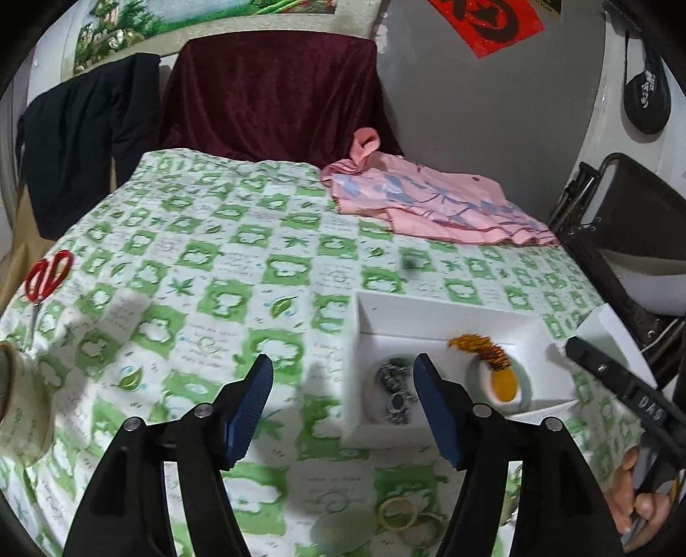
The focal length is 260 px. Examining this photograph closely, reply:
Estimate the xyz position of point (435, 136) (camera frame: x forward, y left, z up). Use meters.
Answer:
(0.614, -0.254, 0.435)

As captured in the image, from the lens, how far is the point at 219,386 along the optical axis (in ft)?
0.49

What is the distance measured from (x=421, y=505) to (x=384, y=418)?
6.5 cm

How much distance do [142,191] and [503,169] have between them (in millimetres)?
921

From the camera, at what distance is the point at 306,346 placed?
0.618ft

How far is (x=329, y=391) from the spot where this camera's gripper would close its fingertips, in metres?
0.05

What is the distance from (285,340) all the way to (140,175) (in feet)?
1.55

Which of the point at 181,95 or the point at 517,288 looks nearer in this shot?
the point at 517,288

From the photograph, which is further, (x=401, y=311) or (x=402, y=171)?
(x=402, y=171)

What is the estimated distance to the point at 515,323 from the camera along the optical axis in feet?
0.67

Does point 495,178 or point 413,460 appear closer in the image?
point 413,460

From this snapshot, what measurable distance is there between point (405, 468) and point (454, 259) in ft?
0.86

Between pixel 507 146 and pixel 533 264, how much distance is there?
48.2 centimetres

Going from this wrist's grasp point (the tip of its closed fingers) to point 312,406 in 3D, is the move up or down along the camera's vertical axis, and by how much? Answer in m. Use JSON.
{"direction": "down", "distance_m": 0.038}

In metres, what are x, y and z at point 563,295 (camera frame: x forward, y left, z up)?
(0.329, -0.365, -0.006)

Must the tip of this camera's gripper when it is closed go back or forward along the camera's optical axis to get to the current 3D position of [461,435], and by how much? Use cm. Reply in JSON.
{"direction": "back", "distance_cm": 6.5}

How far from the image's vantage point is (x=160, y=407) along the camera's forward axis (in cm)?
12.5

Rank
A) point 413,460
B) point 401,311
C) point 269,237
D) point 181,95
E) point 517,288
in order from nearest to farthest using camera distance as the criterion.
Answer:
1. point 413,460
2. point 401,311
3. point 269,237
4. point 517,288
5. point 181,95

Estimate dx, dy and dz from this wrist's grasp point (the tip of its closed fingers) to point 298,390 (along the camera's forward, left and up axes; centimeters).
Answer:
(3.1, 3.0, -2.9)

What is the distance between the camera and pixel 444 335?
0.21 meters

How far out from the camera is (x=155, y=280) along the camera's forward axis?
7.90 inches

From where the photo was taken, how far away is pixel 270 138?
440mm

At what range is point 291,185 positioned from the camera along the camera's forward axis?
0.38 metres

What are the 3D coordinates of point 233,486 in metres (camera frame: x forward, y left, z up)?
(0.106, 0.061, -0.108)

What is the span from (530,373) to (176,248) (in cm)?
37.9

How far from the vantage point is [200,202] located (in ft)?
1.03

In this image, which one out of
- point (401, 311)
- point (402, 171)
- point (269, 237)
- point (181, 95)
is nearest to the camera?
point (401, 311)
